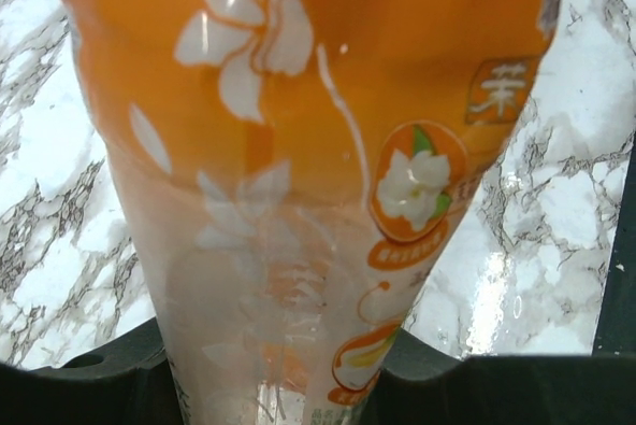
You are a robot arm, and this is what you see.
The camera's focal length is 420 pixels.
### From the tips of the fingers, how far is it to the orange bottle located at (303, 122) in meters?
about 0.105m

